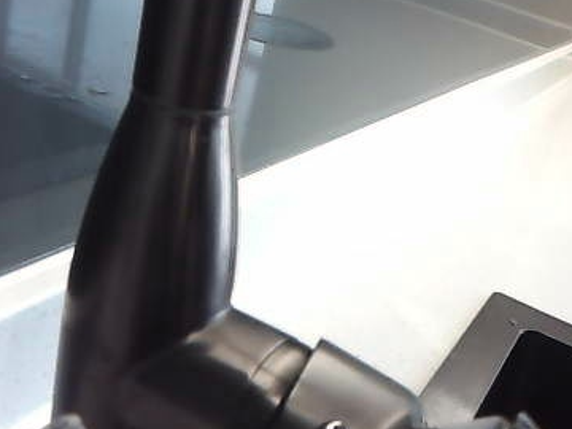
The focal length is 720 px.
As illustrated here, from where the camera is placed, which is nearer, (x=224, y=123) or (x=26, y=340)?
(x=224, y=123)

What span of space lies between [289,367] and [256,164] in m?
0.22

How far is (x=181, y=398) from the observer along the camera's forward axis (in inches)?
6.97

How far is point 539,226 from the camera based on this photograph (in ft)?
1.68

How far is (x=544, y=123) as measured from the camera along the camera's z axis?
79.3 centimetres

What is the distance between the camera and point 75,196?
0.27 m

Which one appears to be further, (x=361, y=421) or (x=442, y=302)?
(x=442, y=302)

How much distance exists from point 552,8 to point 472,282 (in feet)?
1.97

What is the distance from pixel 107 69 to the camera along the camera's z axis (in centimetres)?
25.9

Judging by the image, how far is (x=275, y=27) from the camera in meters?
0.35

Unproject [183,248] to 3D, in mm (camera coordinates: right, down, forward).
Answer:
(-24, 8, 175)

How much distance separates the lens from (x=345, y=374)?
0.17 meters

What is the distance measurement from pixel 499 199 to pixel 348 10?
218 mm

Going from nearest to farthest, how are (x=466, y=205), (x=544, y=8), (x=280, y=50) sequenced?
(x=280, y=50), (x=466, y=205), (x=544, y=8)

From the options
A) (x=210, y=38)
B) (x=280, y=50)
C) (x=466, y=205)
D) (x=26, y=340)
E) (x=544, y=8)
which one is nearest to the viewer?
(x=210, y=38)

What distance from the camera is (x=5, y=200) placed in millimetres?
245

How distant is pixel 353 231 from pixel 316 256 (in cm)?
4.6

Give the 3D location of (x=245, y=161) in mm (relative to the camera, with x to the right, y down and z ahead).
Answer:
(-21, -28, 374)

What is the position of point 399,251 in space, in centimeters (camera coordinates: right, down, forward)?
(6.9, 2.3, 43.7)

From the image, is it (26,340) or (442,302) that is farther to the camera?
(442,302)

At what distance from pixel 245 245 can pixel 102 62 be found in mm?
135

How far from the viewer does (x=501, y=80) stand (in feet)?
2.30

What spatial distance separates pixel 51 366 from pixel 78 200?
0.06 meters
